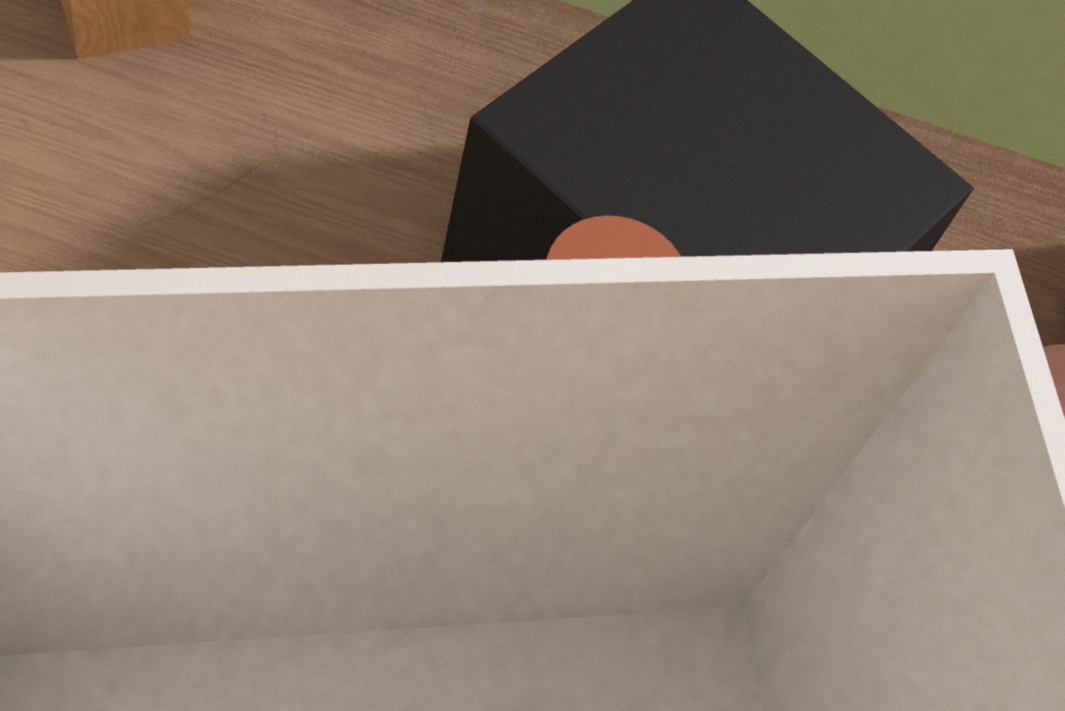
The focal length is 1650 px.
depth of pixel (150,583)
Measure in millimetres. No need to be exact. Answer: 370
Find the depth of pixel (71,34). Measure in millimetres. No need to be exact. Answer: 489
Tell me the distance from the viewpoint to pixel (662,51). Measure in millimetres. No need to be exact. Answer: 418
